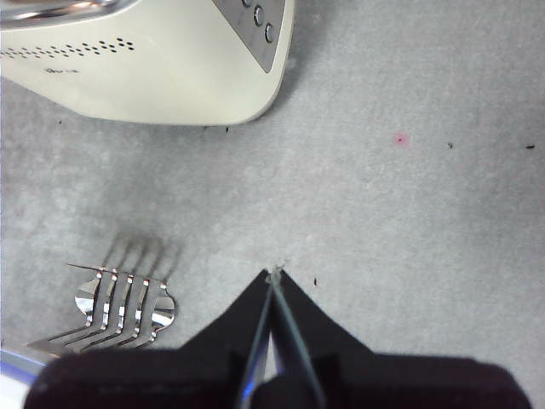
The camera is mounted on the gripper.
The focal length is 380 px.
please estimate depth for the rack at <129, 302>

363 millimeters

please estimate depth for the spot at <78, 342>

343 millimeters

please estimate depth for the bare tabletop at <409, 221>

295 millimeters

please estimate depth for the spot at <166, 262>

358 millimeters

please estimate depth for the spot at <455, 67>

305 millimeters

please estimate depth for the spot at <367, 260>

300 millimeters

